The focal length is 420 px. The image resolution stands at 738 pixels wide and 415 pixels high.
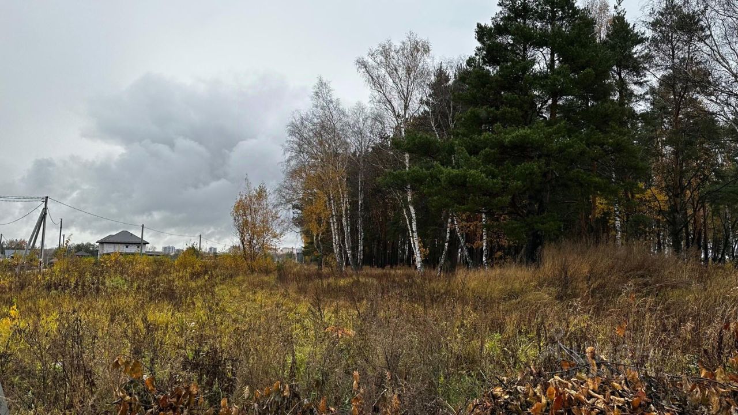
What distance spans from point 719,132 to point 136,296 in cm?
1757

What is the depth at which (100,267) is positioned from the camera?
1309cm

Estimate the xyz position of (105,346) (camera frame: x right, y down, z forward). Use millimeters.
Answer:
(-2004, 1054, 3168)

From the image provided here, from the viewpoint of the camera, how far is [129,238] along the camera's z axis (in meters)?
56.7

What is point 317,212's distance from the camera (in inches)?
938

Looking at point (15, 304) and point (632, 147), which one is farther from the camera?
point (632, 147)

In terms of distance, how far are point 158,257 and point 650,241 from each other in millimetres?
18126

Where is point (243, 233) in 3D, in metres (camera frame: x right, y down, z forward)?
(-5.36, 1.10, 17.83)

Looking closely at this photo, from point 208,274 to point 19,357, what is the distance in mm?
10285

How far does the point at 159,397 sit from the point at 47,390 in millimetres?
1786

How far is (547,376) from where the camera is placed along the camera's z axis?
2.35 m

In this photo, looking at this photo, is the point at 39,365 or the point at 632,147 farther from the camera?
the point at 632,147

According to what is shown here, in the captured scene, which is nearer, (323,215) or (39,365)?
(39,365)

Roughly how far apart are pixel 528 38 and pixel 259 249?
13.1 m

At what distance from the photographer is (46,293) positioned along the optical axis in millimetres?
8484

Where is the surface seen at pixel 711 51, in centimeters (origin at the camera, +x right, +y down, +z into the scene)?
(808, -368, 984)

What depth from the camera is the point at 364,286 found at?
1015cm

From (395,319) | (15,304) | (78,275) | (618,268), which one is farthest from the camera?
(78,275)

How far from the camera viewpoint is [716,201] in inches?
742

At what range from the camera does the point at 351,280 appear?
12.2 metres

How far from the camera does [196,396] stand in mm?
2648

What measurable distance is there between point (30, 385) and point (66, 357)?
556 mm

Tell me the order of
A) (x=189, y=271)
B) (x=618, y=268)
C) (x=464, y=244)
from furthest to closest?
(x=464, y=244)
(x=189, y=271)
(x=618, y=268)
